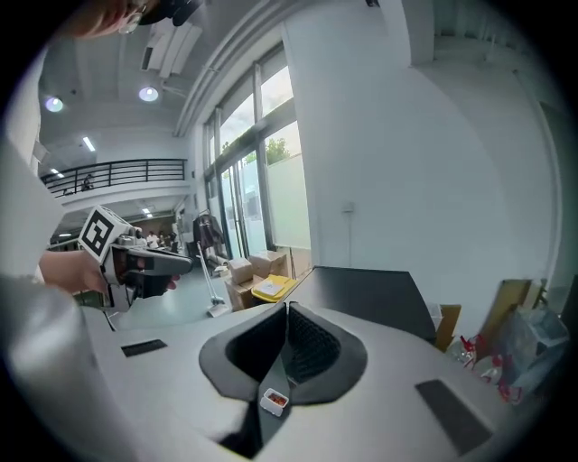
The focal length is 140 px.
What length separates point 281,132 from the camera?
5.781 feet

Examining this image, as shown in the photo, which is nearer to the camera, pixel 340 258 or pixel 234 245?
pixel 340 258

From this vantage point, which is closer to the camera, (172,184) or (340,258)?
(340,258)

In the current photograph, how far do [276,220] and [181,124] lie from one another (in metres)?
4.738

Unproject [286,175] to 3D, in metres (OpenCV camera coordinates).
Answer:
(-0.016, -0.796, 1.808)

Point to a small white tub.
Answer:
(273, 400)

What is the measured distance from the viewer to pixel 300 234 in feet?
5.972

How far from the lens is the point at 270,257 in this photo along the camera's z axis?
1.721 metres

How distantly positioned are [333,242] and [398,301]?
796 millimetres

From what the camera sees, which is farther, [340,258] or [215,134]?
[215,134]

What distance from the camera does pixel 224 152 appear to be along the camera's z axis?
256.5 cm

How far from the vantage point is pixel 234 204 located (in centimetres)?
268.3

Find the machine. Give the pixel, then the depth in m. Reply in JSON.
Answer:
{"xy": [366, 290], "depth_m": 0.567}

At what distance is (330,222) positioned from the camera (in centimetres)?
118.9

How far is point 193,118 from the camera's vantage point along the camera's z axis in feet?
9.781

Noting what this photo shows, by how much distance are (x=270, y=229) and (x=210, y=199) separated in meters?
2.508

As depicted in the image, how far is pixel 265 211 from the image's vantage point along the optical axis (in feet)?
7.038

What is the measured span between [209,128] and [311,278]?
488.5 centimetres

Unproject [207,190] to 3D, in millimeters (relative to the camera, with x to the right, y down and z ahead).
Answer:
(-2355, -1231, 3568)
